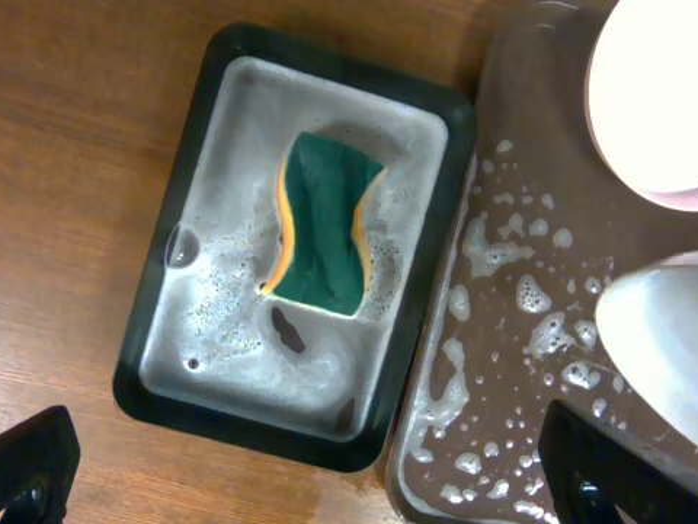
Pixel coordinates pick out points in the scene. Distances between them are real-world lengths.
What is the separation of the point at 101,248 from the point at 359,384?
214 millimetres

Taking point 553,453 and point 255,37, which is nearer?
point 553,453

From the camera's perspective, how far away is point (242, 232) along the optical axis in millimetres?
338

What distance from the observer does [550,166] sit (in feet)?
1.236

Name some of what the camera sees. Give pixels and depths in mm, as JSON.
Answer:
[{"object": "sponge", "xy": [326, 226], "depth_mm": 318}, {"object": "small black tray", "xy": [159, 313], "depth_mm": 331}, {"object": "smeared plate", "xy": [690, 102], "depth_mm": 386}, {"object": "brown tray", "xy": [500, 335], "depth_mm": 373}]

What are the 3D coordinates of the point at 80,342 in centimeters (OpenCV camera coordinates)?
(-19.5, 5.9, 32.7)

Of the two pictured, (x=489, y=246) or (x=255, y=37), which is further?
(x=489, y=246)

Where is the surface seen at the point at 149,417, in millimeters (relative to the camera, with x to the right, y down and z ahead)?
(-141, 109, 321)

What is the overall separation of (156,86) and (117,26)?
51 mm

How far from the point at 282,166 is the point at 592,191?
242mm

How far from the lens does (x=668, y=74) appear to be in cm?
38.0

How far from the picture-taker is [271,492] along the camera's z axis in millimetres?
350

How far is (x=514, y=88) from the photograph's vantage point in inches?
14.63

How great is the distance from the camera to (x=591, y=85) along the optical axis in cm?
35.1

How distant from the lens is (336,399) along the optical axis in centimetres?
35.1

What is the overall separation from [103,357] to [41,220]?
0.356 feet

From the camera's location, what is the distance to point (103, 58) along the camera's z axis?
0.326 m
